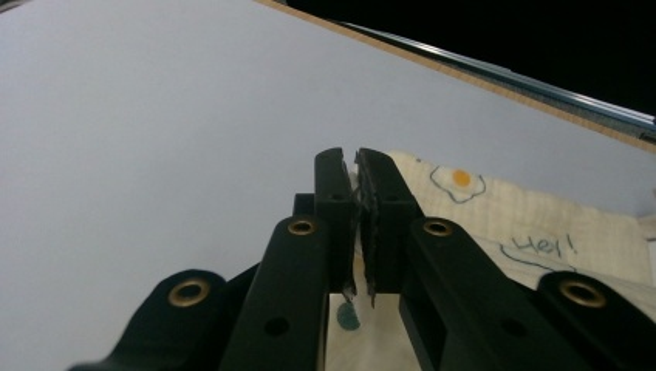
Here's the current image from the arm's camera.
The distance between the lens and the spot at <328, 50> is 10.4 inches.
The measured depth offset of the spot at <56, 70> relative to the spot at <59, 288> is 3.3 inches.
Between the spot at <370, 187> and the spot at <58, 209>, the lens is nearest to the spot at <370, 187>.
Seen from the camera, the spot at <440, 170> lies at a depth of 7.0 inches.
